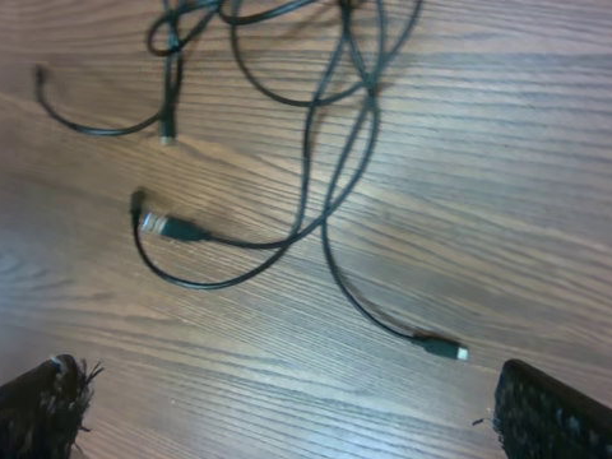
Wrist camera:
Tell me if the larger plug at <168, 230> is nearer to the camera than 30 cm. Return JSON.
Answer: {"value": false}
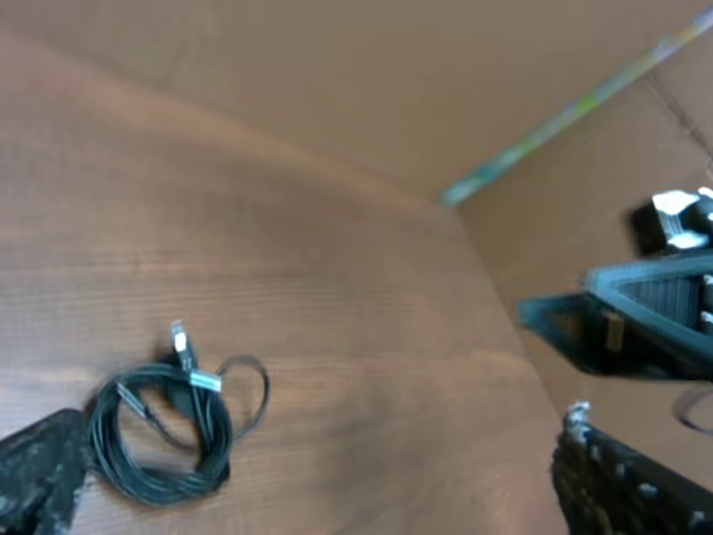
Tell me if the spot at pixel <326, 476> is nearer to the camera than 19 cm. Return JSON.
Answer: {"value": false}
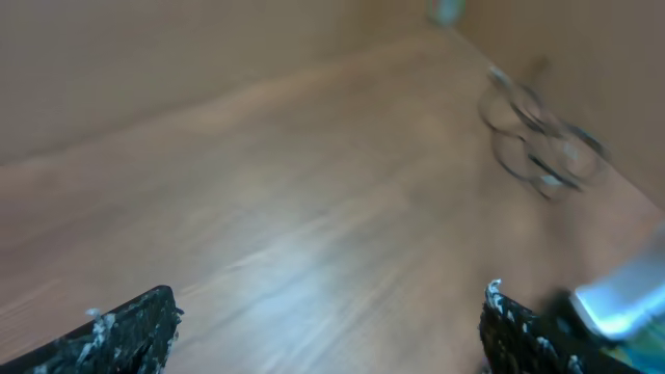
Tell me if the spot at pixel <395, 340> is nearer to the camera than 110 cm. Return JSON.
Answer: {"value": true}
